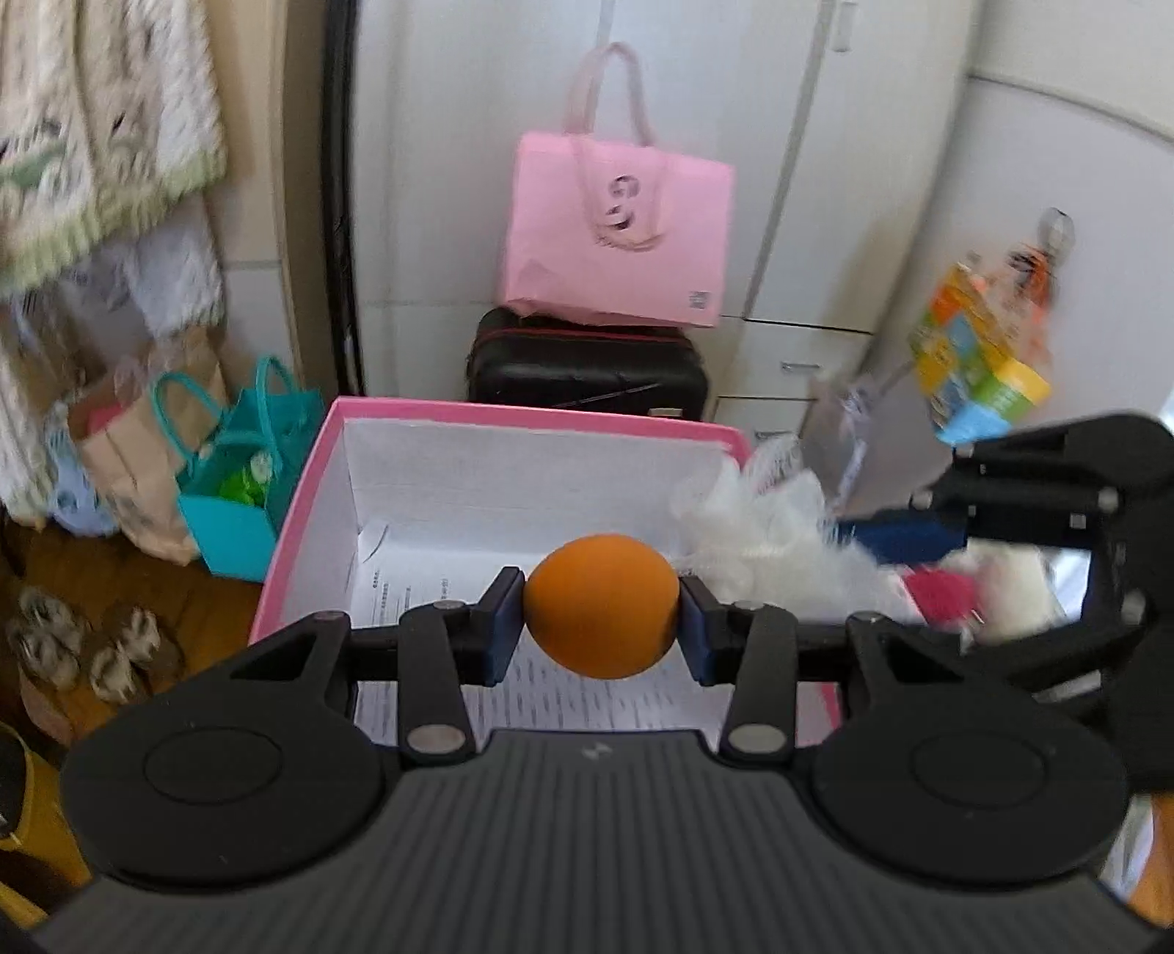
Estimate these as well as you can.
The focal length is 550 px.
- Which way does the orange foam ball need to move relative to the camera to reach the pink bag located at (617, 230), farther or closer?
- farther
- Is the orange foam ball under 2 centimeters wide? Write 1 for yes and 0 for no.
- 0
- In the image, to move the orange foam ball to the pink bag located at (617, 230), is the direction down or up?
- up
